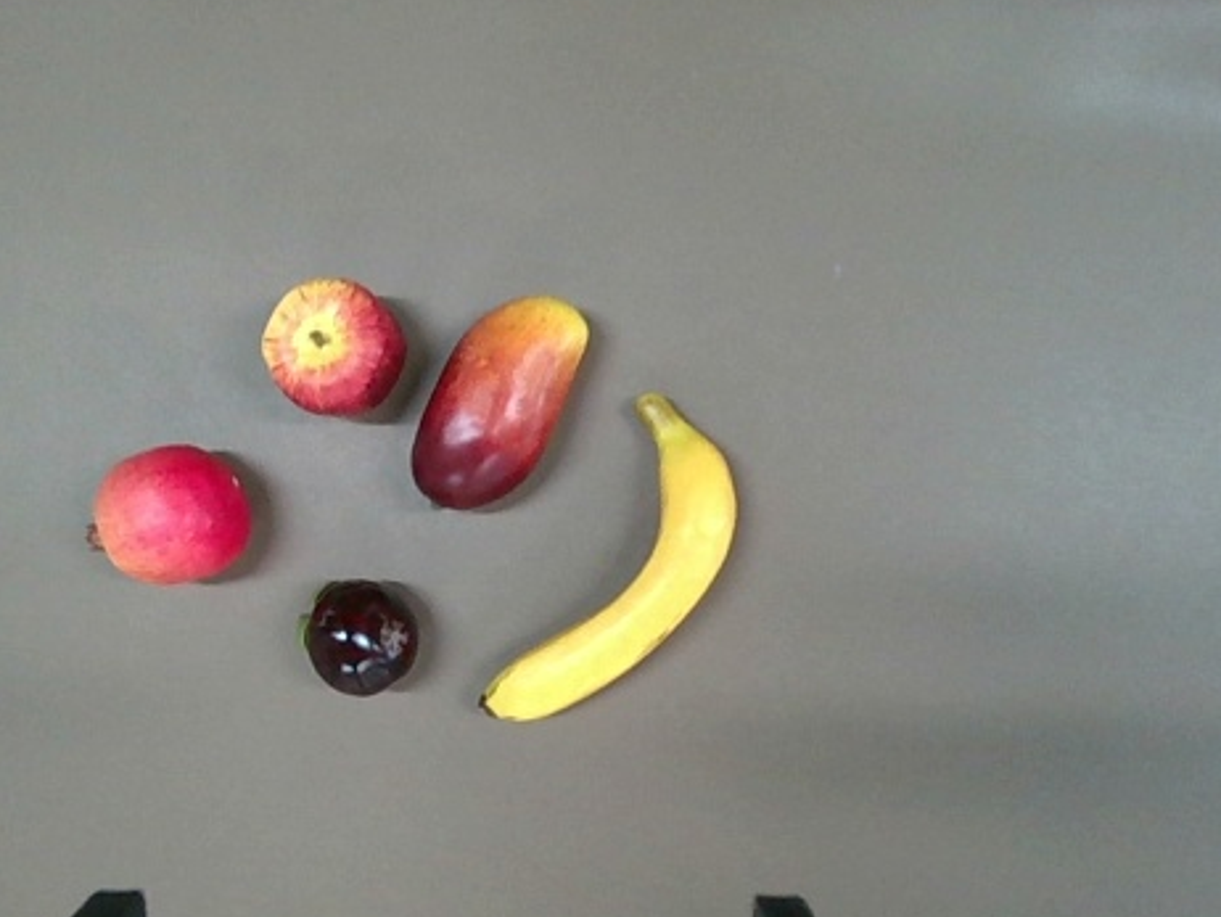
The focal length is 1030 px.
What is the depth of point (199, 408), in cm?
58.3
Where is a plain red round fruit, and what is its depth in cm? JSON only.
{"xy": [173, 513], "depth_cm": 52.3}
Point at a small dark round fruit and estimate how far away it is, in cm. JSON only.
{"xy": [358, 635], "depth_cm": 52.9}
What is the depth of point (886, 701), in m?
0.548
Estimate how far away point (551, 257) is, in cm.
55.4
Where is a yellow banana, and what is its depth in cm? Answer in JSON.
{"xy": [669, 582], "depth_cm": 52.2}
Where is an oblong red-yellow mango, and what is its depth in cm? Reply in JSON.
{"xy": [498, 400], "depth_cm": 50.8}
